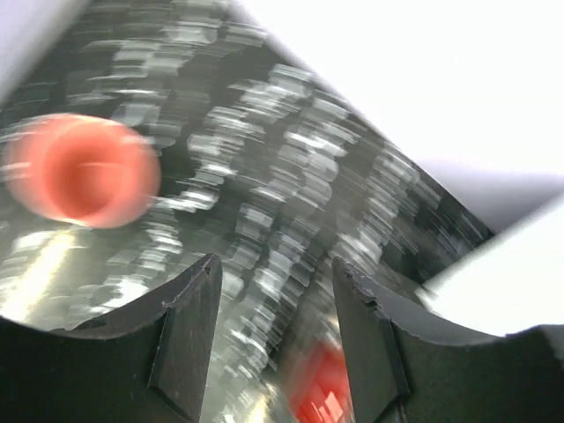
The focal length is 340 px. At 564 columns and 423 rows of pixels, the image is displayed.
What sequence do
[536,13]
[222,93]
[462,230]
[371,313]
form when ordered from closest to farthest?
[371,313] → [536,13] → [222,93] → [462,230]

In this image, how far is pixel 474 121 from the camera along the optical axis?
0.450 metres

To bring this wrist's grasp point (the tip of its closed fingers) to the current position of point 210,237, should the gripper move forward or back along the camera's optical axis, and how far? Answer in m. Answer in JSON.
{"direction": "forward", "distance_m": 0.318}

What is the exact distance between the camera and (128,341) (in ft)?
0.186

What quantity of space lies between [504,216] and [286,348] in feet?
1.503

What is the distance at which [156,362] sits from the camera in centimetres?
7.0

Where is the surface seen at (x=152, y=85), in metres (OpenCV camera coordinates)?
(-0.167, -0.167, 0.438)

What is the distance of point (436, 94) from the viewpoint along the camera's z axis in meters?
0.443

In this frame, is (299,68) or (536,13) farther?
(299,68)

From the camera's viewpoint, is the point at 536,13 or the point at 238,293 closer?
the point at 536,13

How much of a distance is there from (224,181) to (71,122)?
225 mm

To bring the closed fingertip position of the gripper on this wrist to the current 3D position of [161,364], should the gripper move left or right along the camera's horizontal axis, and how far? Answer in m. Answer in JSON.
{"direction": "left", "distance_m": 0.024}

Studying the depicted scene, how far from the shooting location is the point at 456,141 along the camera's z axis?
50.4 centimetres

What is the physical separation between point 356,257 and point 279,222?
0.148m

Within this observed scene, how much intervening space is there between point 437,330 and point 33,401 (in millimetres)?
66

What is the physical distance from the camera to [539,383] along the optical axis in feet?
0.123

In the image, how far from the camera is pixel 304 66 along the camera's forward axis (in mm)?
524

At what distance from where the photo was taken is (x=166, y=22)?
446 mm

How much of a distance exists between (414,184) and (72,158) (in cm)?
52.5

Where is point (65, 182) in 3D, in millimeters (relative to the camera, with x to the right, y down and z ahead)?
(-177, -26, 276)

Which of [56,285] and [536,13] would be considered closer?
[536,13]

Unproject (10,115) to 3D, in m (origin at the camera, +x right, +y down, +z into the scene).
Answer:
(-0.305, -0.111, 0.379)

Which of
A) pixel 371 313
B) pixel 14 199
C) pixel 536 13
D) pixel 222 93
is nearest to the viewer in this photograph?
pixel 371 313

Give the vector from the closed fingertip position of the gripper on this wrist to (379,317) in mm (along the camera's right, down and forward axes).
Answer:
(25, 5, -67)

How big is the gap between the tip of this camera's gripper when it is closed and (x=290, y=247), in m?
0.366

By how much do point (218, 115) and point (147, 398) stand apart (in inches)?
17.50

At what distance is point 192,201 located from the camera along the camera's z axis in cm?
45.8
